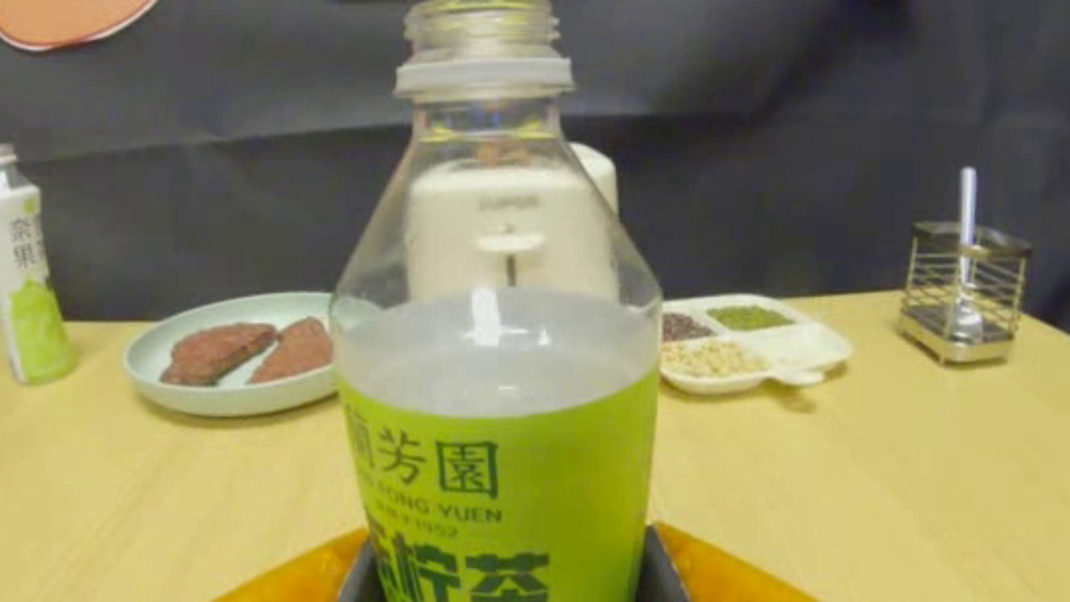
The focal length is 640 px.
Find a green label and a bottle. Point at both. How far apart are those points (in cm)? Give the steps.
Green label: at (503, 493), depth ≈ 9.9 cm
Bottle: at (493, 307), depth ≈ 10.1 cm
Offset across the image ≈ 3.5 cm
Depth offset = 10.1 - 9.9 = 0.2 cm
Distance = √(offset across the image² + depth offset²) = √(3.5² + 0.2²) = 3.5 cm
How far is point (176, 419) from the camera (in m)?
0.37
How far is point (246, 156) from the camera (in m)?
0.61
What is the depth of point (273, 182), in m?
0.62
